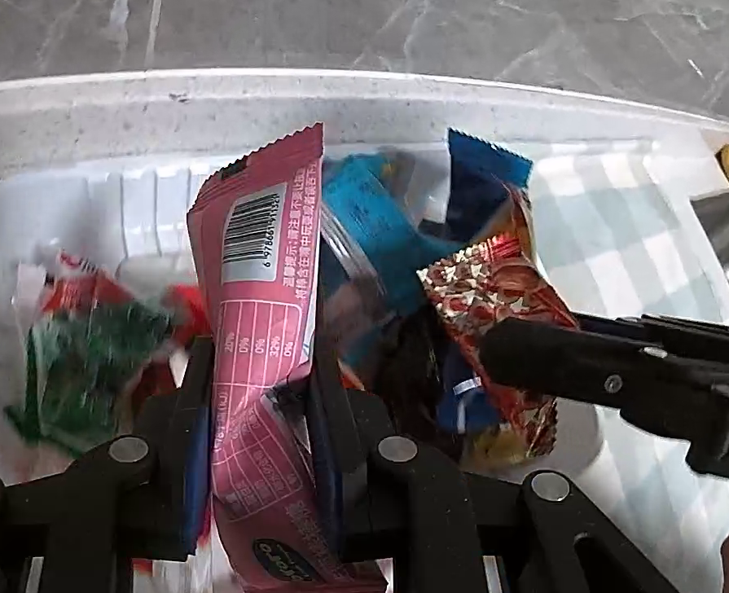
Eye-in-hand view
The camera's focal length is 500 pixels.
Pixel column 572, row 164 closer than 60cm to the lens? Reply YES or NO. YES
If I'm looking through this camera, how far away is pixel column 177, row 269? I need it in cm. It's about 24cm away.
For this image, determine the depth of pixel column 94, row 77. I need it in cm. Depth: 19cm.
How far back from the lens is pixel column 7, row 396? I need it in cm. Estimated at 16cm.
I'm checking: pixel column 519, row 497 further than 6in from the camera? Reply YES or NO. NO
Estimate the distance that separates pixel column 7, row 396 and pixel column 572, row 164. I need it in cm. Roughly 48cm in a straight line.
